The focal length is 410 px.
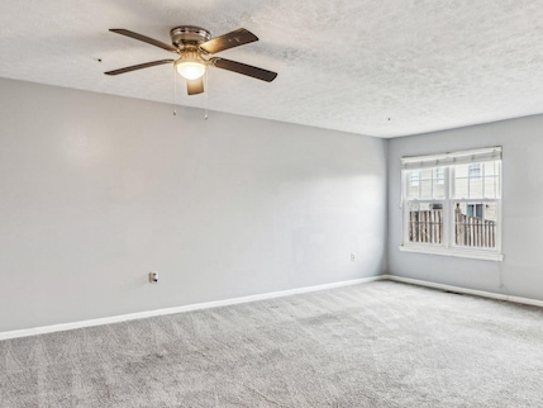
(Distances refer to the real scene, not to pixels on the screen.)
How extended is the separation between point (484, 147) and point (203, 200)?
392 centimetres

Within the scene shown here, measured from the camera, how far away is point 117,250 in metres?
4.43

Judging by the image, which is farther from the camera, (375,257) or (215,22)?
(375,257)

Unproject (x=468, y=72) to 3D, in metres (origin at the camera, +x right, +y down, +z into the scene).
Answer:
(1.76, -1.17, 3.68)

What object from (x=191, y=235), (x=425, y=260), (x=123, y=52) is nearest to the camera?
(x=123, y=52)

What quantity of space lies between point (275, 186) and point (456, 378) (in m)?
3.41

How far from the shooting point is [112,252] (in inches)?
173

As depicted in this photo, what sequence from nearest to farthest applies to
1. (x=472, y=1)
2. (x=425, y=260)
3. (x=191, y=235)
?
(x=472, y=1) < (x=191, y=235) < (x=425, y=260)

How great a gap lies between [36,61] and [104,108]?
95cm

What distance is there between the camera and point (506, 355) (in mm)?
3387

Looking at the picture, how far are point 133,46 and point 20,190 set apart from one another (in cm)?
190

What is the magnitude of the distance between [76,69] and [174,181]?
1.60m

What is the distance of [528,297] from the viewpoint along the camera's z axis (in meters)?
5.21

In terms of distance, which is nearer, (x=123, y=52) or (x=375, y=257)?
(x=123, y=52)

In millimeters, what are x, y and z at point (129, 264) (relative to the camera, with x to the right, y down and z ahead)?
(-1570, 670, 4502)

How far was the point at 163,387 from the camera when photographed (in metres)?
2.79

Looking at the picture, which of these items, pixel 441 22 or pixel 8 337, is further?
pixel 8 337

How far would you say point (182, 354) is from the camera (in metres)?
3.43

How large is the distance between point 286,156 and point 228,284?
6.47ft

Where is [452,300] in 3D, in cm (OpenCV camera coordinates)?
(240, 129, 534)

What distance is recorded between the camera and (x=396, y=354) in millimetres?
3417

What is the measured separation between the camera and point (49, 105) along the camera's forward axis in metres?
4.10

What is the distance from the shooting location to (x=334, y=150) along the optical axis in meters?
6.38
